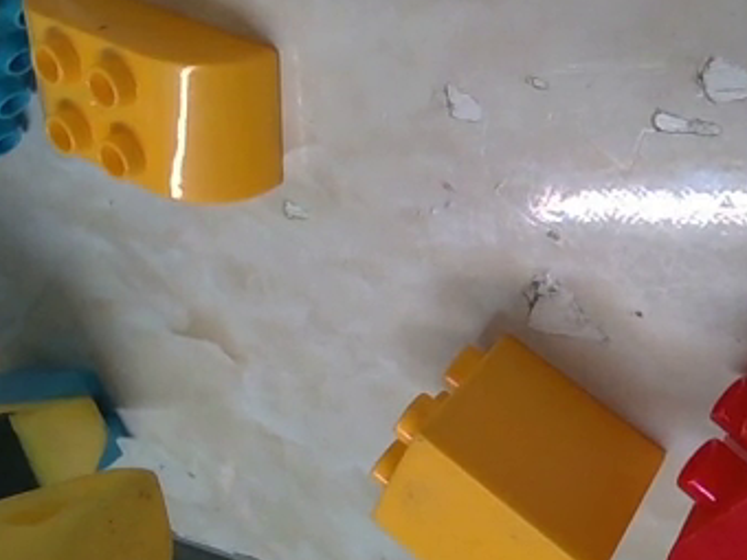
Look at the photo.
which way must the yellow cube brick at <513, 484> travel sideways to end up centred in the photo? Answer: Left.
Please state whether the rounded yellow brick at <152, 88> is down or up from the yellow cube brick at <513, 484> in the image frame. Answer: Up.
Taking the yellow cube brick at <513, 484> as the fixed target, in which direction, right or left, must the rounded yellow brick at <152, 88> travel within the frame? Answer: Right.
Is the rounded yellow brick at <152, 88> narrow enough for the jaws at an opening of 9 cm? True or false? Answer: True.
